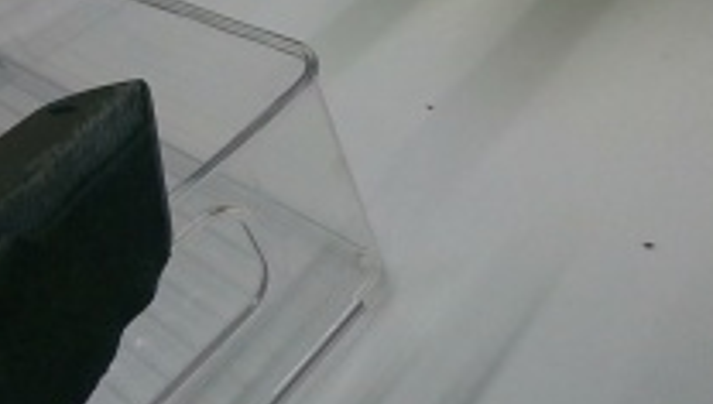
Judging by eye, the surface at (265, 152) is 16 cm from the camera.
Of the surface at (646, 333) and the surface at (32, 203), the one sitting further away is the surface at (646, 333).
Of the surface at (289, 172) and the surface at (101, 296), the one in front from the camera's view is the surface at (101, 296).
The estimated depth of the surface at (231, 244) from the camera is 18 cm.
The direct distance between the surface at (231, 244) and the surface at (646, 333) works out to 10 cm.
Along the camera's viewing axis, the surface at (245, 135) is 15 cm out.
The segment joining the surface at (32, 203) and the surface at (245, 135) has a length of 7 cm.
